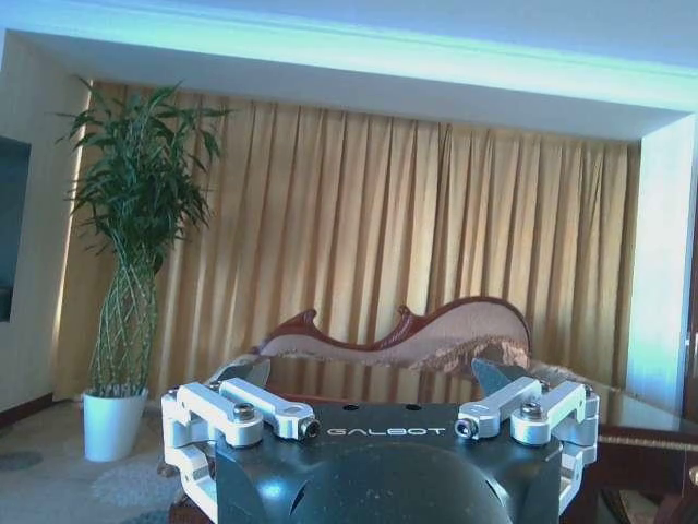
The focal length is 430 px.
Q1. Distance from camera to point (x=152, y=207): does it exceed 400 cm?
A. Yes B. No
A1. B

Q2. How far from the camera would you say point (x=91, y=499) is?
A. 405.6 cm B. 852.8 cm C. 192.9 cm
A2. C

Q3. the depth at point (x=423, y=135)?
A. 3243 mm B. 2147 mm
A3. A

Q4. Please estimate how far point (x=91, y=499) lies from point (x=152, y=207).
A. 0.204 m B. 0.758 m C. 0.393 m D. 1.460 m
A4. D

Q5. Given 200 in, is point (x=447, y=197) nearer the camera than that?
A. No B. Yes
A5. B

